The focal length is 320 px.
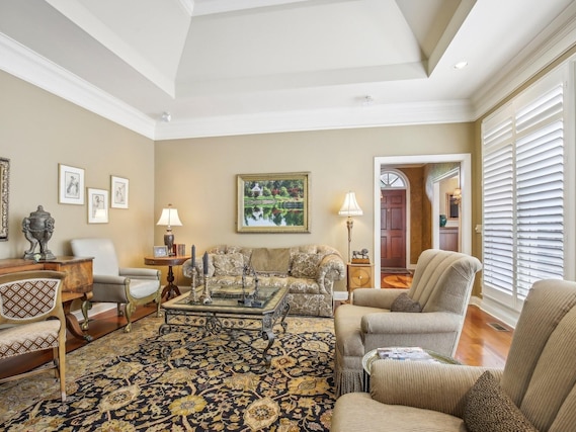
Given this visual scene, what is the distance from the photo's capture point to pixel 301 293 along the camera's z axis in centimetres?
412

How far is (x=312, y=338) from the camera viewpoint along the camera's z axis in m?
3.32

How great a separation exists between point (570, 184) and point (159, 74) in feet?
14.7

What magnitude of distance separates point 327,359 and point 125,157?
4.04 m

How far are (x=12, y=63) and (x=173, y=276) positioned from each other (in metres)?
3.34

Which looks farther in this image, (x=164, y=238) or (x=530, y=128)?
(x=164, y=238)

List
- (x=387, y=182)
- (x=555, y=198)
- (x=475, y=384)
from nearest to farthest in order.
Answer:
(x=475, y=384), (x=555, y=198), (x=387, y=182)

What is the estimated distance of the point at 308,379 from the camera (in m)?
2.45

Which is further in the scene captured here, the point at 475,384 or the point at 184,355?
the point at 184,355

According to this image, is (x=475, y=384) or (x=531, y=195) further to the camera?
(x=531, y=195)

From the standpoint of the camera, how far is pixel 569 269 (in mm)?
2838

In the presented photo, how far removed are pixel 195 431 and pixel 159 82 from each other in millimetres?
3828

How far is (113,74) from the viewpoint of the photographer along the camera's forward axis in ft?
11.9

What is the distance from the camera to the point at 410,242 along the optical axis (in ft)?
27.9

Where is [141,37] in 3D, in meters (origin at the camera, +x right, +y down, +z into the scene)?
(-1.60, -1.93, 3.38)

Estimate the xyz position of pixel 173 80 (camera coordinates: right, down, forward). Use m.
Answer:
(-1.56, -1.85, 4.26)

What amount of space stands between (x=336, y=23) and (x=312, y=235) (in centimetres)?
289

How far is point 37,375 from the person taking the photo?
2.46 m

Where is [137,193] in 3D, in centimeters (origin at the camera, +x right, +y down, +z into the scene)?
(-243, -36, 502)

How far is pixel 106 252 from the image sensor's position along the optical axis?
402cm

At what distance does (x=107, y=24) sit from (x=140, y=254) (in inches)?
130

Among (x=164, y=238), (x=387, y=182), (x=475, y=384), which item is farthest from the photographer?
(x=387, y=182)

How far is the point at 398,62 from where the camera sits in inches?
152
